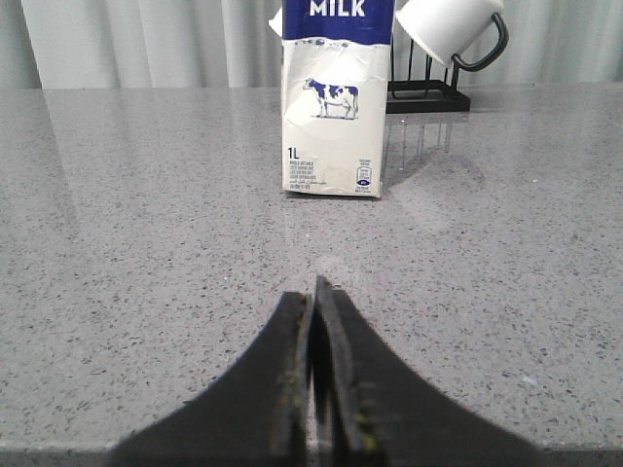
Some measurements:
Q1. what is distance of point (102, 27) to the camera
Roughly is fine.
A1. About 72 cm from the camera.

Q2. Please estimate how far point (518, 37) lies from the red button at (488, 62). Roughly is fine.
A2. I can't spot any red button.

Q3. Point (337, 176) or point (530, 258): which one is nearer the camera?
A3. Pretty sure it's point (530, 258).

